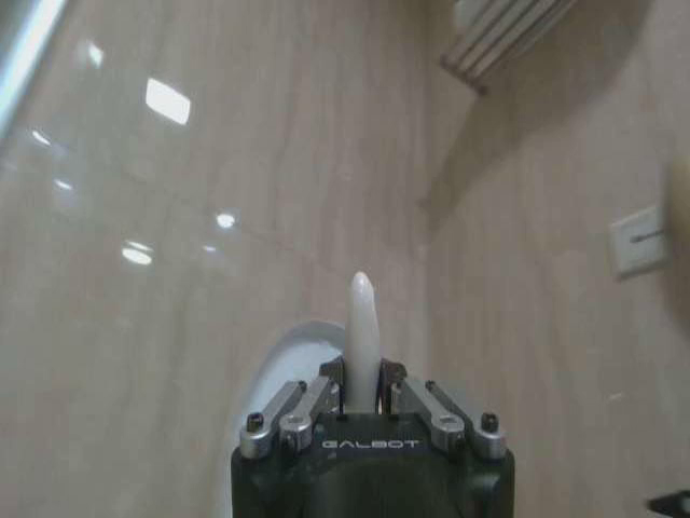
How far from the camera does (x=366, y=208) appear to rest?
1102 millimetres

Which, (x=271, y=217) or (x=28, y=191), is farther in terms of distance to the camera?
(x=271, y=217)

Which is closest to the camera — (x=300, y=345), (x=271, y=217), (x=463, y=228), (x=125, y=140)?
(x=300, y=345)

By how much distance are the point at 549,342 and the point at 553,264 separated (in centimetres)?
14.0

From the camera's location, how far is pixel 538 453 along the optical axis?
0.751 m

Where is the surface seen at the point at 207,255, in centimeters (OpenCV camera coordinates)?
(-31.0, -2.0, 77.9)

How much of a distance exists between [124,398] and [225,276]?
0.262 metres

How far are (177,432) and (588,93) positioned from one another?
1.088m

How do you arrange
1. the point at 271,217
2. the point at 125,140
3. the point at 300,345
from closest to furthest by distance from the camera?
1. the point at 300,345
2. the point at 125,140
3. the point at 271,217

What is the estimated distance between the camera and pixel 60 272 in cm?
61.5

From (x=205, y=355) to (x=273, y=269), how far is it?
0.224 m

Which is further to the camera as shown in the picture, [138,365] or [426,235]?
[426,235]

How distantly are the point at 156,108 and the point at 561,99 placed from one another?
1.008 metres

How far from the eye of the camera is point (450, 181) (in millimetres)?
1193

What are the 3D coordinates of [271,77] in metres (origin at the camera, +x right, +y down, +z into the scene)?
(-0.220, -0.413, 1.013)

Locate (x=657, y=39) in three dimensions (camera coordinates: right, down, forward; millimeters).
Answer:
(680, -374, 757)

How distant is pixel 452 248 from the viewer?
1.115 m

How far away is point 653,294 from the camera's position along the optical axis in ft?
2.128

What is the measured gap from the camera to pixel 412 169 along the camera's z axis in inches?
50.40

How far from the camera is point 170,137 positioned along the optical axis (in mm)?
799

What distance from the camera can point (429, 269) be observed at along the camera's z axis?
1178 mm

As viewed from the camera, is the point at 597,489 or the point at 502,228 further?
the point at 502,228

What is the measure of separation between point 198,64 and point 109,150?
0.957ft
